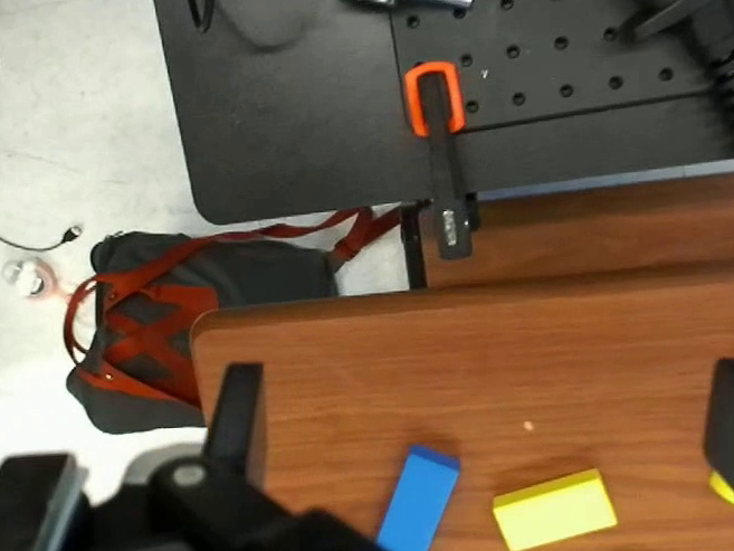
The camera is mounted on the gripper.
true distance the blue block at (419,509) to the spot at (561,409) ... 10.2cm.
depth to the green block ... Not in view.
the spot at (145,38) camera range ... 124.5cm.
